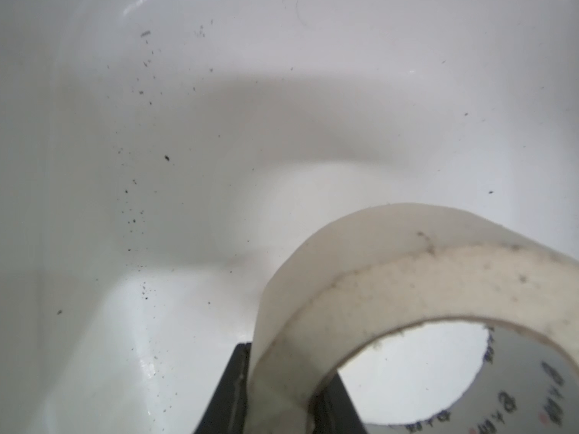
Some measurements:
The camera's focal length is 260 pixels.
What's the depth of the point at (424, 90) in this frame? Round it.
About 14 cm.
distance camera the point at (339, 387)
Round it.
About 8 cm.
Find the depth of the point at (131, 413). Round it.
About 14 cm.
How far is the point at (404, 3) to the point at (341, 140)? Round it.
About 7 cm.
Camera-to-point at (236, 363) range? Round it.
About 8 cm.
